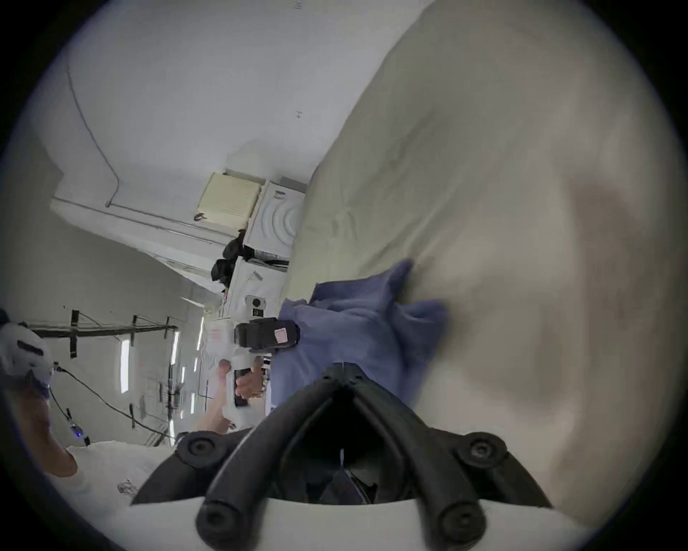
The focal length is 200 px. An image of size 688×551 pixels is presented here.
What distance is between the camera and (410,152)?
226 millimetres

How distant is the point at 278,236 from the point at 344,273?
44.02 inches

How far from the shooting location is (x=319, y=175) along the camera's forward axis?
3.354 feet

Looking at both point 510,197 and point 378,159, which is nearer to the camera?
point 510,197

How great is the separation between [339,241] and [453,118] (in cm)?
29.6

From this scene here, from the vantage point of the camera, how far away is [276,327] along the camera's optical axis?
305 millimetres

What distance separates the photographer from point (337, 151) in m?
0.789

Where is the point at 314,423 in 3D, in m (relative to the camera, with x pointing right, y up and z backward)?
(-0.011, -0.054, -0.062)

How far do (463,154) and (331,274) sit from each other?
0.303 metres

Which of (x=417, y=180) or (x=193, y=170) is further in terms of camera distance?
(x=193, y=170)

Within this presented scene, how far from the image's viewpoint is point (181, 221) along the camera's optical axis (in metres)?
1.808

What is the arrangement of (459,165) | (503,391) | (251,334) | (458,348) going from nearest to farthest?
(503,391)
(458,348)
(459,165)
(251,334)

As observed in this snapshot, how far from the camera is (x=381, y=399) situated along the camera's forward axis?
71 mm

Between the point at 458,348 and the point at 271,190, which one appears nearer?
the point at 458,348

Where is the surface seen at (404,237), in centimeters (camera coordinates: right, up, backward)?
(6.5, 4.2, -21.2)

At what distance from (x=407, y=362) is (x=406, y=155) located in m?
0.248

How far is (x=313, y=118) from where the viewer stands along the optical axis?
0.945 meters

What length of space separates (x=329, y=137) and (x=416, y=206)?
118.6 centimetres

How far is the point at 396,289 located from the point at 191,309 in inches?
184.28

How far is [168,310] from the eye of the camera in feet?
10.449

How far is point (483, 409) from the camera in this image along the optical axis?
90mm

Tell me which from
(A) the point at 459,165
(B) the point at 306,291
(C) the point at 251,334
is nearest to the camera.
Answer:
(A) the point at 459,165

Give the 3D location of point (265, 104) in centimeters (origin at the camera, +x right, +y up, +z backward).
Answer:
(-45.4, 98.6, -84.2)
